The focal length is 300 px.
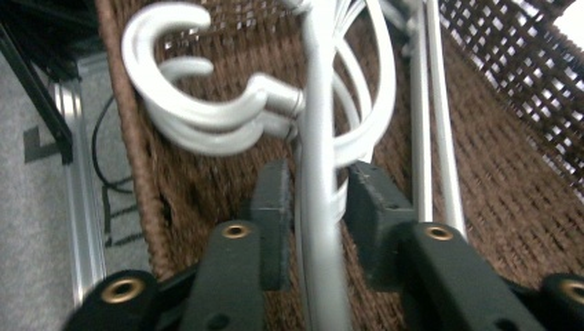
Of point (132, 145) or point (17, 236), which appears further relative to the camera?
point (17, 236)

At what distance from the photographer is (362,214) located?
0.286ft

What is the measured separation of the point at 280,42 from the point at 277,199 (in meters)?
0.228

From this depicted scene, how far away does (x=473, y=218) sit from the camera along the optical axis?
0.212 m

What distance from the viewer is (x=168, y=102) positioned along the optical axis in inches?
4.62

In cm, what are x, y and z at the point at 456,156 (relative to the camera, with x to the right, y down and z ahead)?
(12.7, -0.7, 23.1)

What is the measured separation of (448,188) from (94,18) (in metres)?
1.247

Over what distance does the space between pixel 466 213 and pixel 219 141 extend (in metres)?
0.181

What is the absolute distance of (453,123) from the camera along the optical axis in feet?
0.792

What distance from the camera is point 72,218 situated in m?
0.904

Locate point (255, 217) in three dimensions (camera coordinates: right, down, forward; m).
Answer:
(-0.010, 0.013, 0.079)

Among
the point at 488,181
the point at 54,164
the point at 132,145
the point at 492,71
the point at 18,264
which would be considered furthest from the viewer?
the point at 54,164

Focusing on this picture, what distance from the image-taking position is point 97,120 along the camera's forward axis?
1.034 metres

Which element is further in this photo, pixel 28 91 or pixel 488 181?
pixel 28 91

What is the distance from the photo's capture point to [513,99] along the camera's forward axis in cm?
24.0

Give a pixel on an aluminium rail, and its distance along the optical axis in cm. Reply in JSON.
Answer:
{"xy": [77, 207], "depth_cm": 91.6}

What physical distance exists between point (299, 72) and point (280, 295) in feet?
0.590

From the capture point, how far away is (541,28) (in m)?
0.202
